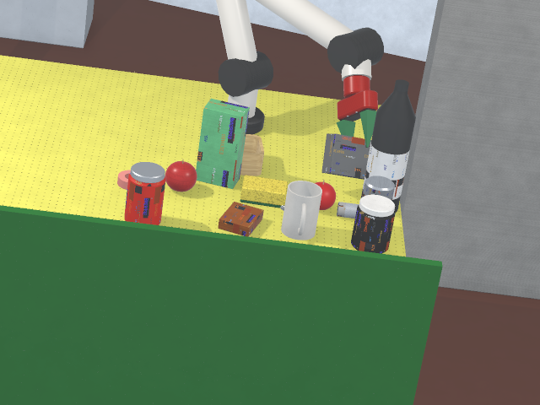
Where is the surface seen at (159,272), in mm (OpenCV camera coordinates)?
(-209, 132, 3061)

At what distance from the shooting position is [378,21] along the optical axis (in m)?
6.662

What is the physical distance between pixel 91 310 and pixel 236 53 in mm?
978

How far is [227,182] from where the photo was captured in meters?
3.658

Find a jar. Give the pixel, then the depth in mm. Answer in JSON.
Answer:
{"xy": [373, 224], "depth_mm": 3439}

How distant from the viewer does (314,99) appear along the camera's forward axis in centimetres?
416.0

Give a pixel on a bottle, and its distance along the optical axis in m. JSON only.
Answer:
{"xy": [392, 139], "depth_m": 3.559}

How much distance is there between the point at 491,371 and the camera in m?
4.672

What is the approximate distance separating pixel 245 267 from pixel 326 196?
0.585m

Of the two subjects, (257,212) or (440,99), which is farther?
(440,99)

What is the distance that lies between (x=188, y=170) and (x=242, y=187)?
127mm

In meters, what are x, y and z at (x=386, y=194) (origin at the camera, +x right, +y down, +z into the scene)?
(0.254, -0.017, 3.503)

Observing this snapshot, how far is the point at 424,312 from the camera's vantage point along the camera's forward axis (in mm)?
3092

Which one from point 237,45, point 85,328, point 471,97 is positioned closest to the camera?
point 85,328

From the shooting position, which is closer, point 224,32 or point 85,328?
point 85,328

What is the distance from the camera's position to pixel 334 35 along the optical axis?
12.348 feet

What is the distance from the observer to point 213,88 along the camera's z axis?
4140mm

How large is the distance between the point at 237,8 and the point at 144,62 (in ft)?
8.154

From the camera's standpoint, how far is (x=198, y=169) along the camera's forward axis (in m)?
3.662
